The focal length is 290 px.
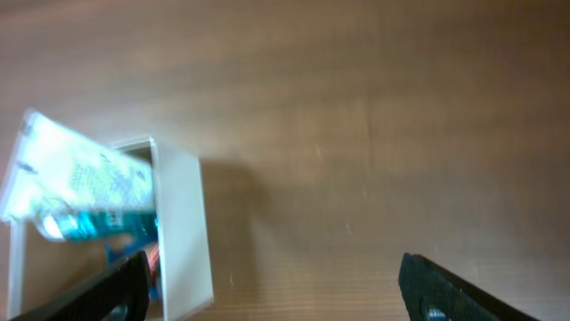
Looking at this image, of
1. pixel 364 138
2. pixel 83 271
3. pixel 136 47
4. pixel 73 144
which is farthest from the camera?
pixel 136 47

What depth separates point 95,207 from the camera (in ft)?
0.826

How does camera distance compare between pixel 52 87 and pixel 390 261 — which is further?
pixel 52 87

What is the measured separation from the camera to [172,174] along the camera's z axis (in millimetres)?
327

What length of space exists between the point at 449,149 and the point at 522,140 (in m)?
0.079

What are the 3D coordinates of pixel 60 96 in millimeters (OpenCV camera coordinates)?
(-375, -106, 483)

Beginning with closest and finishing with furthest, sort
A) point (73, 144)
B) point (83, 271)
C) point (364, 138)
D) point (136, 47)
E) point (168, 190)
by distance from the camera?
point (73, 144) → point (168, 190) → point (364, 138) → point (83, 271) → point (136, 47)

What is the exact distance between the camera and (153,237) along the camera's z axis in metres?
0.378

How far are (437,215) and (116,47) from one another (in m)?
0.543

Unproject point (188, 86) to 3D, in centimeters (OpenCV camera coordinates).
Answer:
(-14.2, -11.0, 43.6)

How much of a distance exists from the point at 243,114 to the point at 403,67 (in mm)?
223

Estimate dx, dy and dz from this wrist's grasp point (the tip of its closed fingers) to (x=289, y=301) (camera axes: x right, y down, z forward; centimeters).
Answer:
(0.8, 13.5, 24.9)

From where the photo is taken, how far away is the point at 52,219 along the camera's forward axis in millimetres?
339

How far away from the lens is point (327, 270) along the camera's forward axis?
0.343 meters

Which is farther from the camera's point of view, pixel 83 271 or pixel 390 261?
pixel 83 271

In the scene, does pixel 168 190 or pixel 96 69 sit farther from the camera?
pixel 96 69

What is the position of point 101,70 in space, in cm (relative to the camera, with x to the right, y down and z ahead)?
(-30.1, -14.7, 47.6)

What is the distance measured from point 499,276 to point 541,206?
0.297ft

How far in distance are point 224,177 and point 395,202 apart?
0.221 m

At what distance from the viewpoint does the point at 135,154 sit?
0.320 m

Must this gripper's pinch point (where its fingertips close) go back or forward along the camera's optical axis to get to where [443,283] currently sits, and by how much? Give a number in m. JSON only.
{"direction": "back", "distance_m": 0.023}

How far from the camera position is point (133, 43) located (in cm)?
47.5

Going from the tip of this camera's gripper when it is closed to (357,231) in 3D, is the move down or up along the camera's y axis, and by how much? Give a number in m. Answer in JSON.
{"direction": "down", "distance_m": 0.051}

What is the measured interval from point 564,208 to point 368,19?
0.321m

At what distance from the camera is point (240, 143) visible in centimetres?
39.9

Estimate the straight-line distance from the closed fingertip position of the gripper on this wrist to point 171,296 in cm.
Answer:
23.1

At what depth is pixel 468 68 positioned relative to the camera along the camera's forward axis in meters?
0.359
